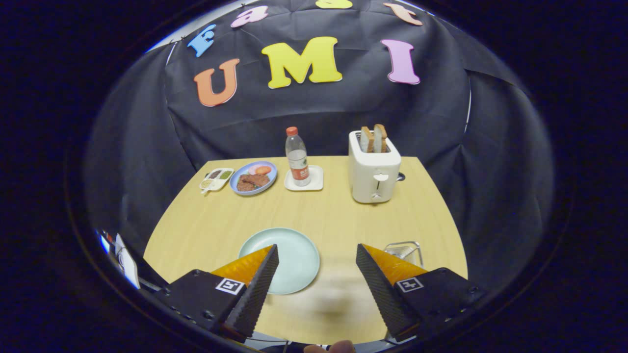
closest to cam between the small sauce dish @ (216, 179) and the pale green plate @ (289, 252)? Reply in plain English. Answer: In the depth comparison of the small sauce dish @ (216, 179) and the pale green plate @ (289, 252), the closer one is the pale green plate.
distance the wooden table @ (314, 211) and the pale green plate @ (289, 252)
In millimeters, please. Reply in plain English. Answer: In the real scene, the wooden table @ (314, 211) and the pale green plate @ (289, 252) are separated by 166 millimeters, point to point.
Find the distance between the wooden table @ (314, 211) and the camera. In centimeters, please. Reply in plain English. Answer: The range from the camera to the wooden table @ (314, 211) is 46.6 centimeters.
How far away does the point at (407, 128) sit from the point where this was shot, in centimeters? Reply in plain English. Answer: From where the picture was taken, the point at (407, 128) is about 67.0 centimeters away.
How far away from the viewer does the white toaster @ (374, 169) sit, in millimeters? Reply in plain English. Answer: Measured from the camera, the white toaster @ (374, 169) is 370 millimeters away.
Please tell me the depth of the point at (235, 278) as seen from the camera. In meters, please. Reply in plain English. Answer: In camera coordinates, the point at (235, 278) has a depth of 0.070 meters.
